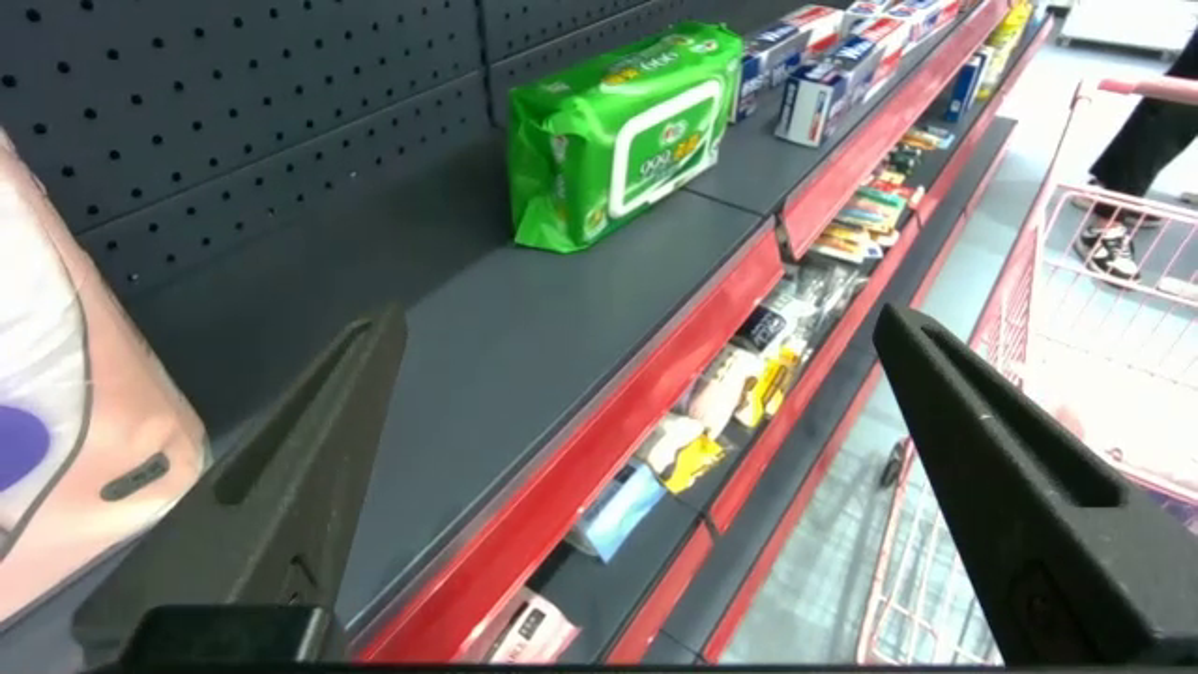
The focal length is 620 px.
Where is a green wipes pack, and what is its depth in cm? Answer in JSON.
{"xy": [620, 131], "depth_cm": 39.2}
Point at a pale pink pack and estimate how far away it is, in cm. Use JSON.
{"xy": [85, 422], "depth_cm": 24.6}
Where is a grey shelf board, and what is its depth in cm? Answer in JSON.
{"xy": [543, 356], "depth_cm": 36.5}
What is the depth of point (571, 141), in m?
0.377
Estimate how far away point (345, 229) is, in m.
0.474
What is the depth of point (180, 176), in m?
0.416
